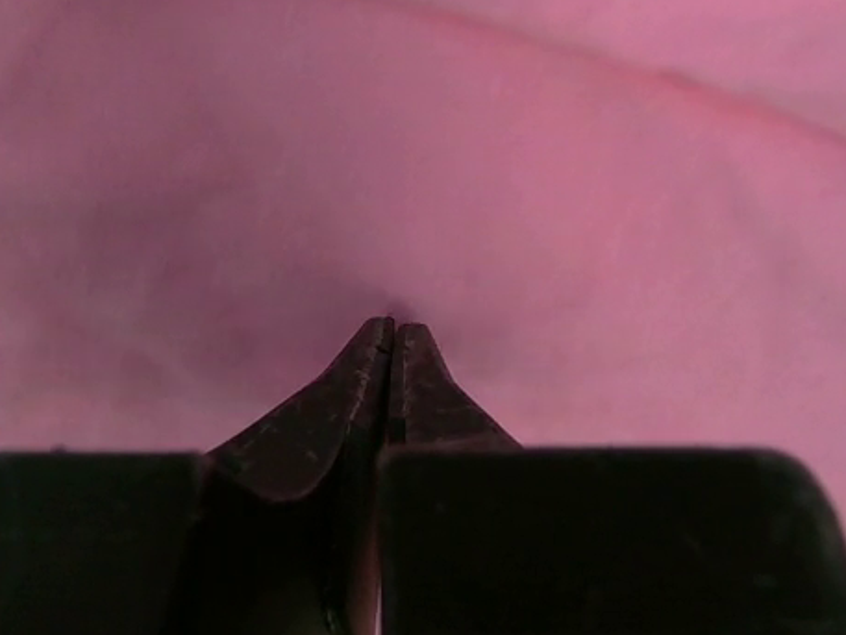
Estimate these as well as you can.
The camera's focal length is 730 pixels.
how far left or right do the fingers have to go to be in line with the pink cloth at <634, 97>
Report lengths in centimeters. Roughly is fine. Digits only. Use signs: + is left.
-5

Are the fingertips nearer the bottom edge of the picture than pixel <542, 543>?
no

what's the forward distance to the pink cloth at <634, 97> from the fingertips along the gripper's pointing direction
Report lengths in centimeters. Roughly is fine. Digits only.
3

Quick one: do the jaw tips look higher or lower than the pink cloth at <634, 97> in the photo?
lower

